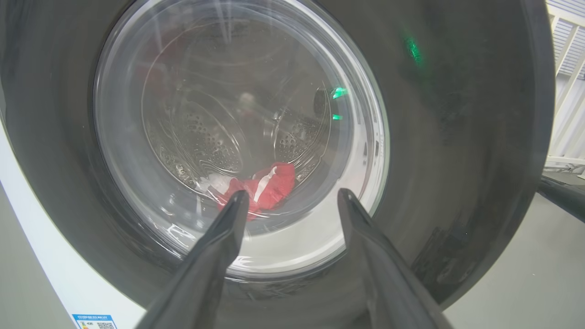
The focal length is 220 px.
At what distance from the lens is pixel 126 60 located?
9.34 inches

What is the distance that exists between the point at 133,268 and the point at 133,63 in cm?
25.4

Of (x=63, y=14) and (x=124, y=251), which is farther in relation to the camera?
(x=124, y=251)

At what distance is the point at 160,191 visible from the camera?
31.1cm

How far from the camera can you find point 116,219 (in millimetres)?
268

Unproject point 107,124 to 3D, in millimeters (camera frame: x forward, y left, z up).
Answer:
(253, 219, 43)

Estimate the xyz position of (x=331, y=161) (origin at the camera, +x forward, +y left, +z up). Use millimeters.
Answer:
(328, -57, -3)

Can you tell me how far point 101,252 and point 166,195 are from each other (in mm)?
99

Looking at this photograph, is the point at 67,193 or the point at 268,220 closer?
the point at 67,193

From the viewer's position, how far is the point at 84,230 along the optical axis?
0.250 meters

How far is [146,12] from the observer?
0.219 meters

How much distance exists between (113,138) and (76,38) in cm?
11.2

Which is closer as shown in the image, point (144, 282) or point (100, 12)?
point (100, 12)

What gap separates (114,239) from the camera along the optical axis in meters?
0.266

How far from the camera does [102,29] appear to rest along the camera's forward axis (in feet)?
0.675

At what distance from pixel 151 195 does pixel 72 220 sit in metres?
0.086

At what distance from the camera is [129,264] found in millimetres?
277
